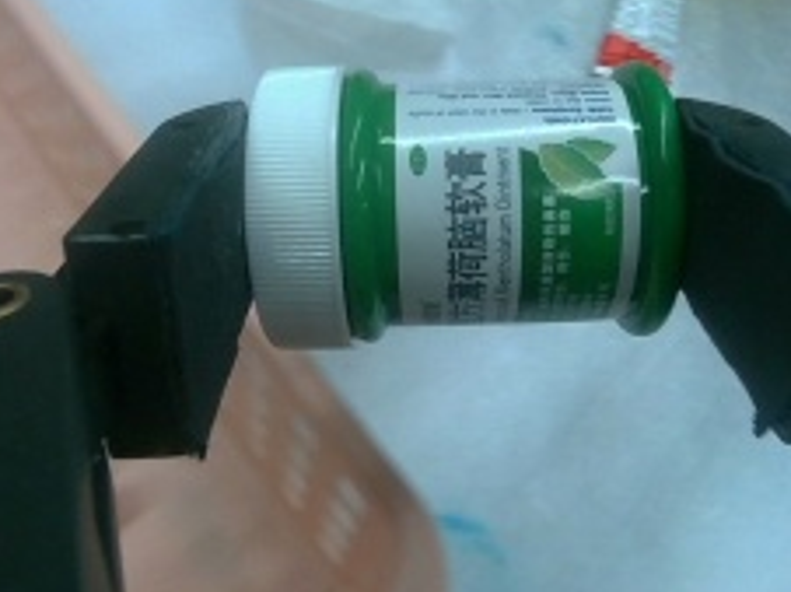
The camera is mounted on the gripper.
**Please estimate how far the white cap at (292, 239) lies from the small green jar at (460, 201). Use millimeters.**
20

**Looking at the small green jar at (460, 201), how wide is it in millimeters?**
29

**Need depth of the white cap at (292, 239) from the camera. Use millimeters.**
86

